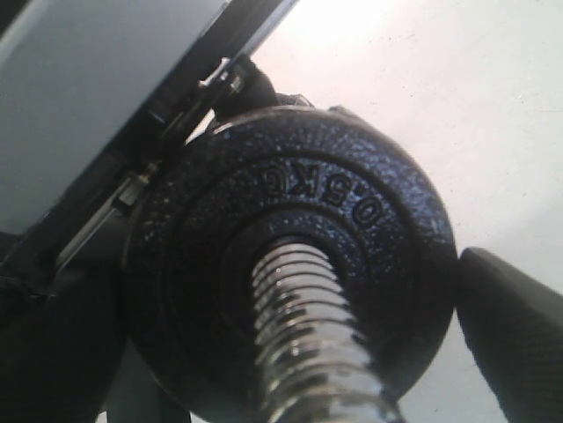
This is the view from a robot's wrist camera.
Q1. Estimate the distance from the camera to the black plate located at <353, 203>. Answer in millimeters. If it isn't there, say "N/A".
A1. Estimated at 99 millimeters.

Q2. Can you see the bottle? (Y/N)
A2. N

